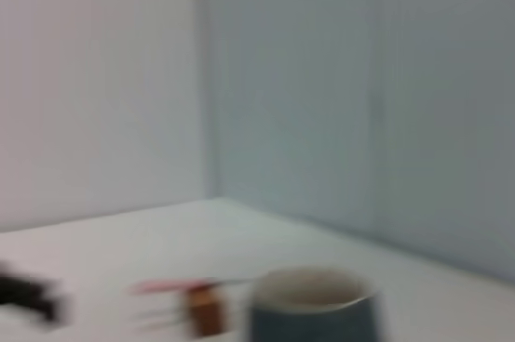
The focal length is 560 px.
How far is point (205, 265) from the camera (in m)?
0.66
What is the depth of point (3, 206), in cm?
82.5
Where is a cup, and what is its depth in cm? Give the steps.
Position in the image: (312, 324)
Edges: (250, 315), (377, 315)
Span in the image = 377 - 250 = 127 px
True span: about 7.3 cm
Distance = focal length * true span / span in the image = 560 * 7.3 / 127 = 32.2 cm
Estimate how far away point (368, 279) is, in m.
0.60
